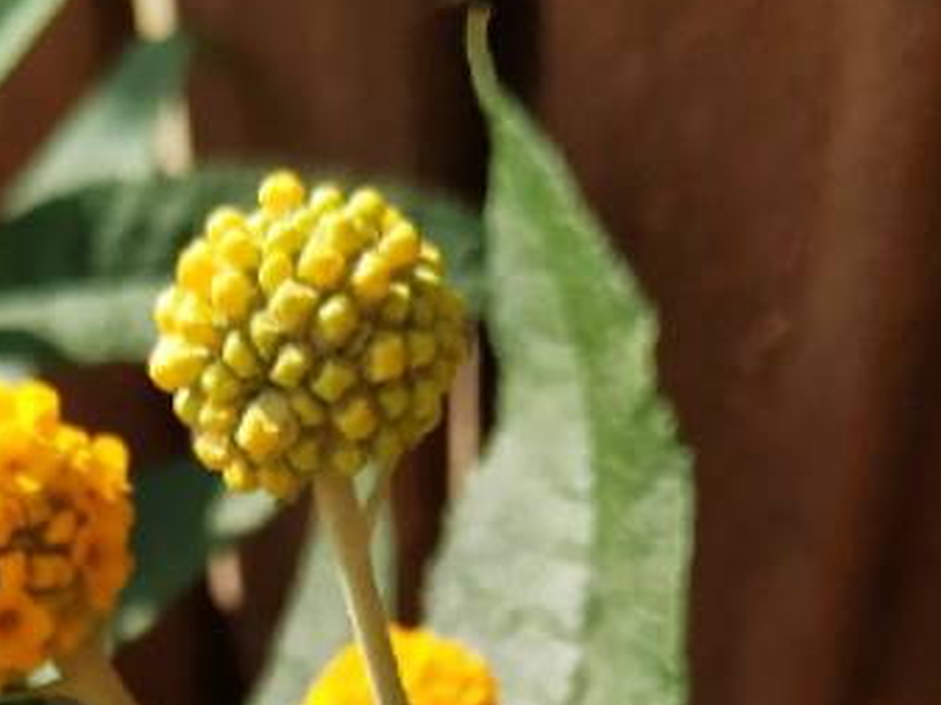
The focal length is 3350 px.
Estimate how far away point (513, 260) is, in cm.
21.1
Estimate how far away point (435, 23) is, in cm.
22.6
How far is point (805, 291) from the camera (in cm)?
21.0
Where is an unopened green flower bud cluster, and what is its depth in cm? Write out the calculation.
Location: (307, 335)
Opposite edges: (196, 450), (413, 224)
Span in the image = sqrt((413 - 196)^2 + (450 - 224)^2) = 313 px
Real span: about 1.4 cm
Distance from the camera = focal length * real span / span in the image = 3350 * 1.4 / 313 = 15.0 cm
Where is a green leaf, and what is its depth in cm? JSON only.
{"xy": [560, 620], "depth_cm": 21.6}
